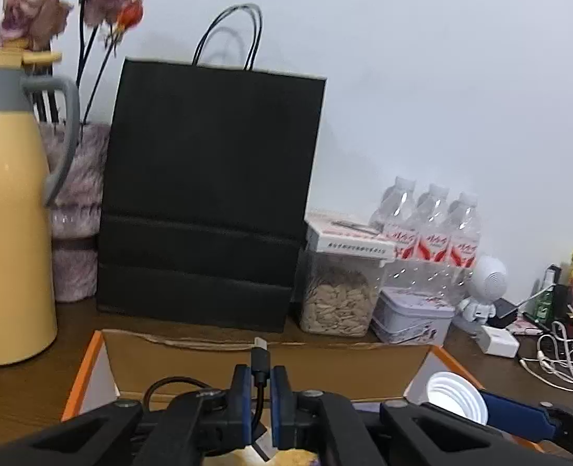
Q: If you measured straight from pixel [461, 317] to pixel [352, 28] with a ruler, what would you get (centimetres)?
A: Somewhere around 48.9 centimetres.
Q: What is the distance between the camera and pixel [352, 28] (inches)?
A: 20.8 inches, roughly.
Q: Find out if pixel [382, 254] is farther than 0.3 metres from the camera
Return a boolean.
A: true
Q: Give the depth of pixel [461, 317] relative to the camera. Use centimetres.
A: Around 59.5 centimetres.
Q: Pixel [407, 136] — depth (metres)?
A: Somewhere near 0.570 metres.
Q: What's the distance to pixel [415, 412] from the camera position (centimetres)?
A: It's about 8.7 centimetres away.
